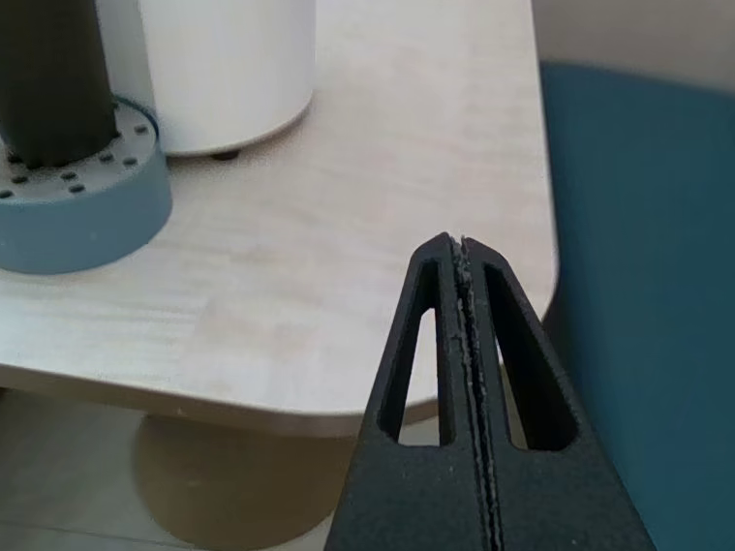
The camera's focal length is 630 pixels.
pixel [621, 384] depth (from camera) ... 731 millimetres
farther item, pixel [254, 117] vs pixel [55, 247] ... Pixel [254, 117]
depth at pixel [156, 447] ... 1084 millimetres
